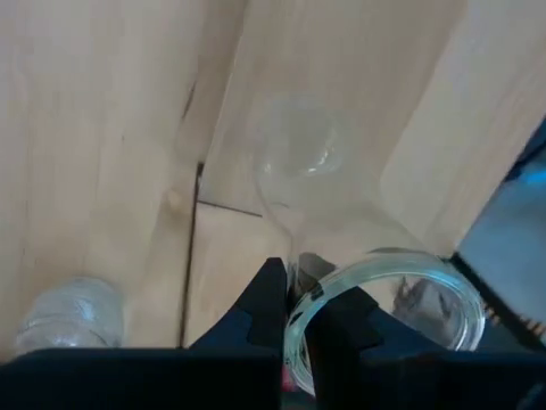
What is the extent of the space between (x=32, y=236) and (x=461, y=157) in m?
0.317

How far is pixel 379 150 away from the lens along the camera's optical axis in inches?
9.28

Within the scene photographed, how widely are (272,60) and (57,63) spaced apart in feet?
0.448

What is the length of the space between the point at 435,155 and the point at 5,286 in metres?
0.347

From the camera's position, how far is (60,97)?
233 millimetres

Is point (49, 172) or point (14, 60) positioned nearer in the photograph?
point (14, 60)

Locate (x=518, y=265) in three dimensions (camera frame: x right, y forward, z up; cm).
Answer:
(86.7, 133.3, -21.6)

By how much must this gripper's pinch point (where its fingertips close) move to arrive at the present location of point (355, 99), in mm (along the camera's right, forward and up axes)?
(43, 108, 81)

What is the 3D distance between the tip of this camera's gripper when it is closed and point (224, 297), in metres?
0.240

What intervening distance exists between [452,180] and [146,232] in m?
0.229

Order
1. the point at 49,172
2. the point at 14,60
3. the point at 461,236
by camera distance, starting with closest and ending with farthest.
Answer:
the point at 14,60
the point at 49,172
the point at 461,236

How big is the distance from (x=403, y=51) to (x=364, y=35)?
0.082 feet

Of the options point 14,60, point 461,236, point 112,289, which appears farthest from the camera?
point 112,289

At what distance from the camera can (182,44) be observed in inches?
9.06

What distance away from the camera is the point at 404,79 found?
0.216 metres

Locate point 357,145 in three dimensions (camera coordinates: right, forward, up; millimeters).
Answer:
(52, 232, 37)

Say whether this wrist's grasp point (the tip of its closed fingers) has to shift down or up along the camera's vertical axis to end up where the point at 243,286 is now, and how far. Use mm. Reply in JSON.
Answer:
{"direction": "down", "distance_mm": 53}

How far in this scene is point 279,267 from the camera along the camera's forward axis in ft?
0.317

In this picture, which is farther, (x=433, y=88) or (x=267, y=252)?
(x=267, y=252)

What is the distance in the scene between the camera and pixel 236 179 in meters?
0.236

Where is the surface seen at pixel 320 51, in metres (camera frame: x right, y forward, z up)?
(0.025, 0.202, 0.083)

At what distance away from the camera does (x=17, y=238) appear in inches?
10.82

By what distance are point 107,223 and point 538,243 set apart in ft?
4.734

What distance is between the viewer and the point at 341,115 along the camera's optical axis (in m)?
0.221

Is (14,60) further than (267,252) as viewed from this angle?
No

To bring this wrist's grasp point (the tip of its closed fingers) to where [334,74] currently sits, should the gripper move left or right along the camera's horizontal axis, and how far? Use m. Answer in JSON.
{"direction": "right", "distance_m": 0.030}

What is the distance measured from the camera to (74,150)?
25.1cm
